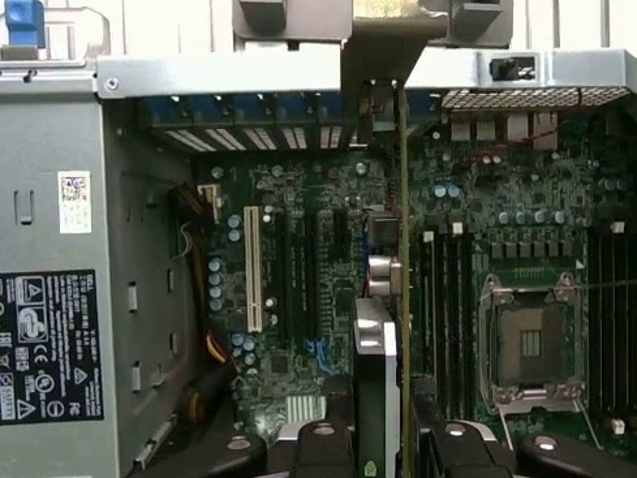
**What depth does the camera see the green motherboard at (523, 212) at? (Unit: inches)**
14 in

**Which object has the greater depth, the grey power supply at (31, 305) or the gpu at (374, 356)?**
The grey power supply

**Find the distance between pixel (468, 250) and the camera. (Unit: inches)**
14 in

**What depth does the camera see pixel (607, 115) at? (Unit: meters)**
0.33 m

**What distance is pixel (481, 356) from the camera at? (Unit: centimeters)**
37 cm

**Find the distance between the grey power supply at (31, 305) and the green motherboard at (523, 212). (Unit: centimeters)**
30 cm

